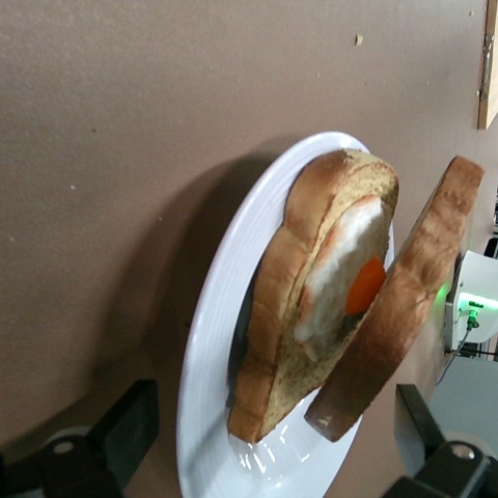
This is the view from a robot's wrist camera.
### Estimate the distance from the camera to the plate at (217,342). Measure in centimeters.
Its depth is about 14.4 cm.

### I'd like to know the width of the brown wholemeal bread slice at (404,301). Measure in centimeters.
I'd estimate 1.9 cm.

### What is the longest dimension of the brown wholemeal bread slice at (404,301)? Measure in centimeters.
15.6 cm end to end.

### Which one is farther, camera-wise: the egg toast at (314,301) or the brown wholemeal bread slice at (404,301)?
The egg toast sits farther back.

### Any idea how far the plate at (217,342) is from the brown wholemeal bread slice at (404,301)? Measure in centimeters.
roughly 7.1 cm

